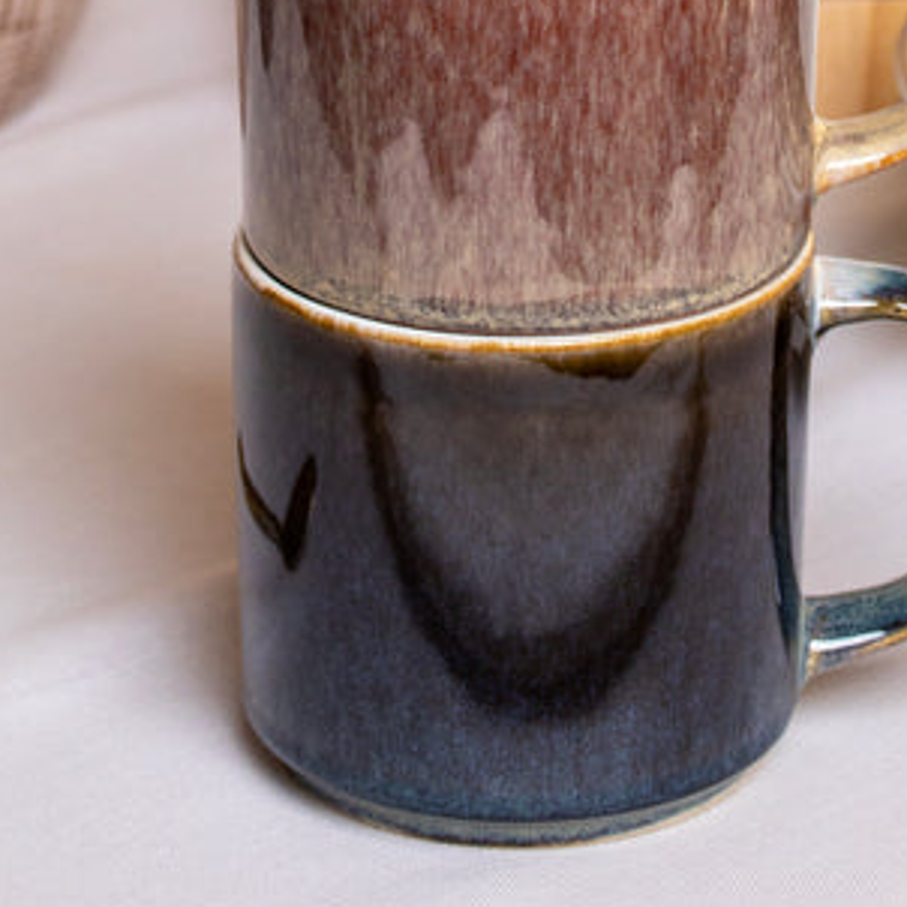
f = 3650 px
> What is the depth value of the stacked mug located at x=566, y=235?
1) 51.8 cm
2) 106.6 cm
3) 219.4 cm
1
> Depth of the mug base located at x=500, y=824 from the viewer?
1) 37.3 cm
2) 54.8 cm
2
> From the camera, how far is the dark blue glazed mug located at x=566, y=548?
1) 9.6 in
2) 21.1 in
2
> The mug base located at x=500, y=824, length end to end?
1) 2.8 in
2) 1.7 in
1
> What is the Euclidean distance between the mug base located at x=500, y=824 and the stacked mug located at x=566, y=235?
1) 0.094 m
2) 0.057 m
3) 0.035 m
1
